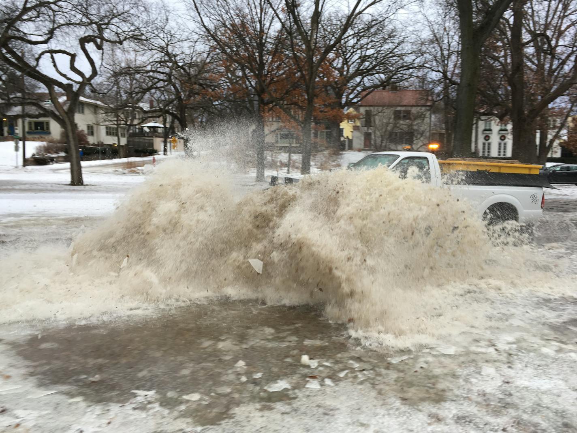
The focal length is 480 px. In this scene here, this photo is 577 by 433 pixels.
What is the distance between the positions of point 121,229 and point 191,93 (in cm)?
2281

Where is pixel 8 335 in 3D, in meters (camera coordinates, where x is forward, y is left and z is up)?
(4.35, 2.54, -1.08)

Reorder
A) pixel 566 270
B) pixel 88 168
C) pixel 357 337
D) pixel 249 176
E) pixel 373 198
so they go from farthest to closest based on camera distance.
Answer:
pixel 88 168 → pixel 249 176 → pixel 566 270 → pixel 373 198 → pixel 357 337

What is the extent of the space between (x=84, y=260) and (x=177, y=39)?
845 inches

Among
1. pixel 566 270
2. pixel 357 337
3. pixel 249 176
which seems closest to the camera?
pixel 357 337

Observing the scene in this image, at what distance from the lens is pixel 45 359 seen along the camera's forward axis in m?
3.87

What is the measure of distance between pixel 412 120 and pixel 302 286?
133 ft

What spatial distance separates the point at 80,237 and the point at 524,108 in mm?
26369

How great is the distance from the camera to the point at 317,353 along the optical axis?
13.5ft

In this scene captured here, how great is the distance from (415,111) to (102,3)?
132 feet

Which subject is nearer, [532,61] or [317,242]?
[317,242]

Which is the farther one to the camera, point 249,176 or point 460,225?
point 249,176

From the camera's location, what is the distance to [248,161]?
23672 mm

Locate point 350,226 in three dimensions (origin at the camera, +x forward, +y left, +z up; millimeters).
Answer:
(5406, -698, -108)

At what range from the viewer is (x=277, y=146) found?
33.0 metres

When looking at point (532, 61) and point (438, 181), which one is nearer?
point (438, 181)

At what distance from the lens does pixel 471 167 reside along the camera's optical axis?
949cm

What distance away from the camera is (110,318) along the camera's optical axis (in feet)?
15.9

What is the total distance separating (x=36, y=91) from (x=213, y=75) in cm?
2961

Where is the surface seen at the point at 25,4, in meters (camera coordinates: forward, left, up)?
(17.27, 9.49, 7.64)

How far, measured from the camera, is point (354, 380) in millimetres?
3570

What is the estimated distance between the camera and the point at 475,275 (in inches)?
260

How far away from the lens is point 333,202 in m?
5.71
